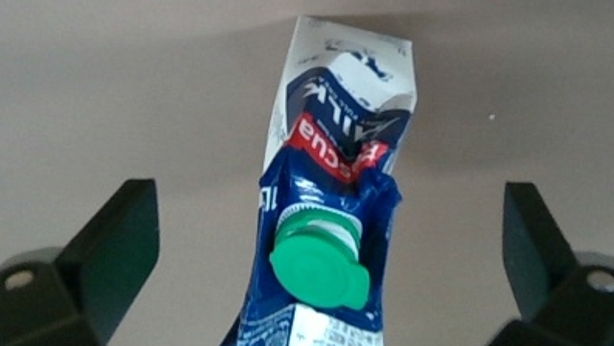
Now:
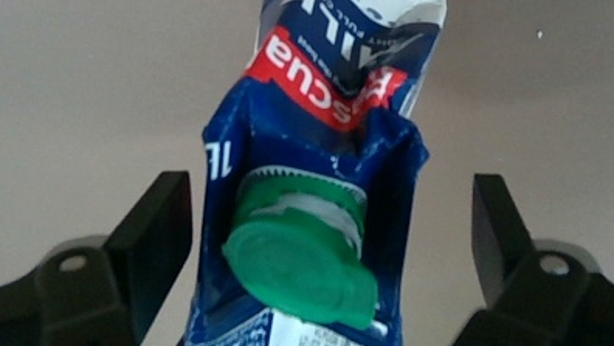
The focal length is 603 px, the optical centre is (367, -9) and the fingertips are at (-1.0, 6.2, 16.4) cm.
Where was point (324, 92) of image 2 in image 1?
[334, 157]
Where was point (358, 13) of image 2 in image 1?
[354, 102]
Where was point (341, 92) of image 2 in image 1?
[344, 157]
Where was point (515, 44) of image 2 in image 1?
[471, 124]
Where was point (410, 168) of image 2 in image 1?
[389, 206]
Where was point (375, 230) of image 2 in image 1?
[366, 247]
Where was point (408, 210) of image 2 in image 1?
[388, 235]
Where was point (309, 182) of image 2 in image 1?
[326, 214]
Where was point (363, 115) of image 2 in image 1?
[359, 172]
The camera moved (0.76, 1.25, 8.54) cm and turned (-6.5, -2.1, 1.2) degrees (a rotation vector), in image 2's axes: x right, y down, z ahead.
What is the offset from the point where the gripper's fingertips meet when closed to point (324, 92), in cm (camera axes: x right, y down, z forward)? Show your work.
Same point in image 1: (334, 157)
Lens distortion: small
Without the rotation = (334, 157) rotated by (6.5, 2.1, -1.2) degrees = (359, 86)
Parallax in x = 359 - 324 = 35 px
Pixels from centre = 359 - 367 = -8 px
Depth = (focal length * move right - pixels from centre * move ahead) / parallax = (603 * 0.76 - (-8) * 8.54) / 35 = (458.28 - (-68.32)) / 35 = 526.6 / 35 = 15.0 cm
Right of the camera = (x - centre x) * depth / focal length = (324 - 367) * 15.0 / 603 = -1.1 cm
Down from the camera = (y - centre y) * depth / focal length = (92 - (-9)) * 15.0 / 603 = 2.5 cm
Offset = (right, down, depth) - fingertips = (-1.1, 2.5, 15.0) - (-1.0, 6.2, 16.4) = (-0.1, -3.7, -1.4) cm
Between the fingers? no
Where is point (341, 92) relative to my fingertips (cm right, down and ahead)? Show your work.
Same point in image 1: (344, 157)
Lens distortion: small
Without the rotation = (344, 157) rotated by (6.5, 2.1, -1.2) degrees = (369, 85)
Parallax in x = 369 - 341 = 28 px
Pixels from centre = 369 - 367 = 2 px
Depth = (focal length * move right - pixels from centre * move ahead) / parallax = (603 * 0.76 - 2 * 8.54) / 28 = (458.28 - 17.08) / 28 = 441.2 / 28 = 15.8 cm
Right of the camera = (x - centre x) * depth / focal length = (341 - 367) * 15.8 / 603 = -0.7 cm
Down from the camera = (y - centre y) * depth / focal length = (92 - (-9)) * 15.8 / 603 = 2.6 cm
Offset = (right, down, depth) - fingertips = (-0.7, 2.6, 15.8) - (-1.0, 6.2, 16.4) = (0.3, -3.6, -0.6) cm
Between the fingers? no
